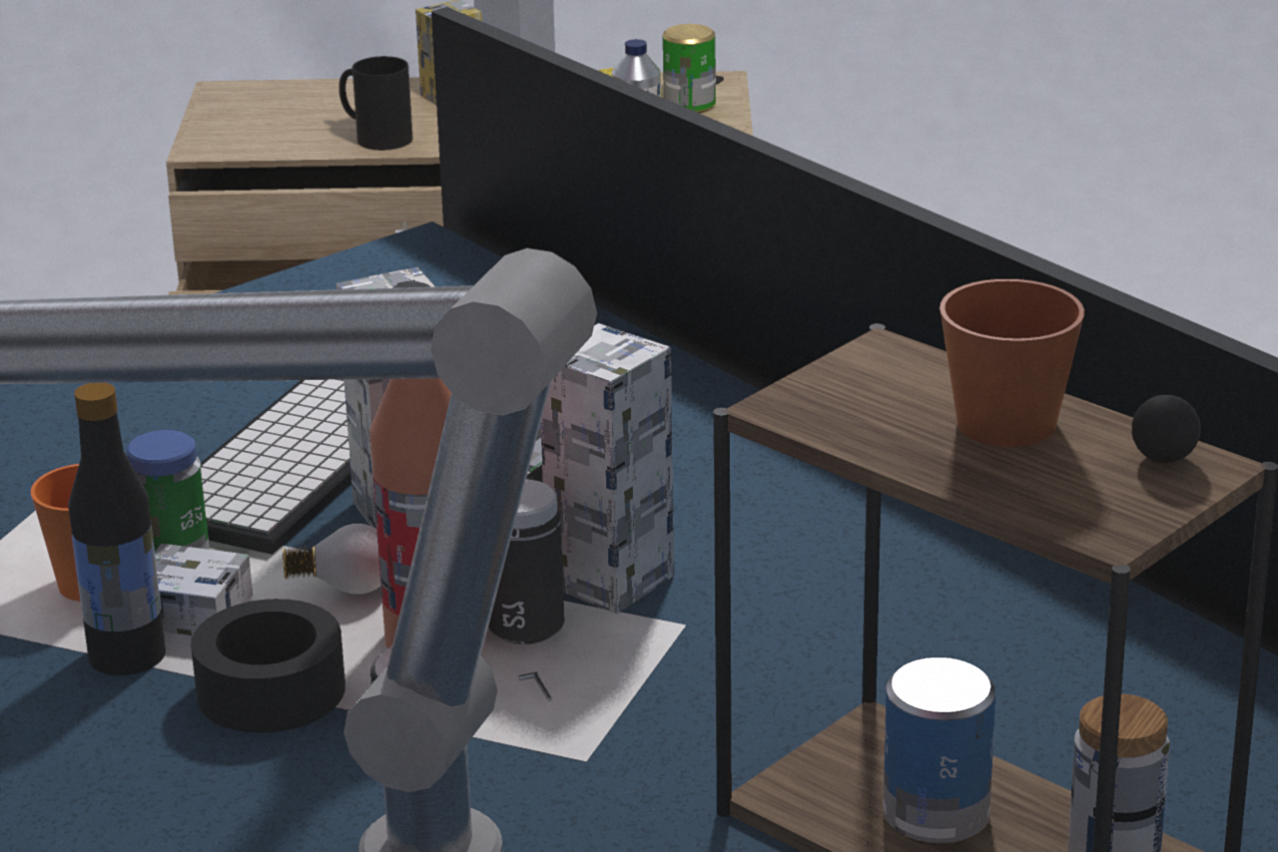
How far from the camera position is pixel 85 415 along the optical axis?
209.0 cm

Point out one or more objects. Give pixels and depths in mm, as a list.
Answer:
- bulb (340, 560): 2245 mm

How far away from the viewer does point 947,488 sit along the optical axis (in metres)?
1.757

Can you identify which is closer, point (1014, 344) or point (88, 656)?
point (1014, 344)

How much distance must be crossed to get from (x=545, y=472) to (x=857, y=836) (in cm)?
43.3

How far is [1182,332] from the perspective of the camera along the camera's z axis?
217.2 cm

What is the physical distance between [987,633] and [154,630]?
0.647m

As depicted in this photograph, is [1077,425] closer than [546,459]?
Yes

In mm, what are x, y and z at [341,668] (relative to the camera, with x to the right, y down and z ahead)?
(-225, 184, 2138)

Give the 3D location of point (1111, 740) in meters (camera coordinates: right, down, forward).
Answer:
(0.287, 0.191, 1.718)

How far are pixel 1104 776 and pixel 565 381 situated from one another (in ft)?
2.015

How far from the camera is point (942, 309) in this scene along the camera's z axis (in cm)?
179.5

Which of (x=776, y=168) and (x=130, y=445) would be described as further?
(x=776, y=168)

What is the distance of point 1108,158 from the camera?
5.272 m

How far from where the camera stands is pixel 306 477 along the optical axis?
95.35 inches

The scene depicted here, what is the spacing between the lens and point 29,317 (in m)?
1.851

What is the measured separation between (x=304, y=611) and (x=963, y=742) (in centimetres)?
54.8

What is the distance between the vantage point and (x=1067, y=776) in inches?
80.11
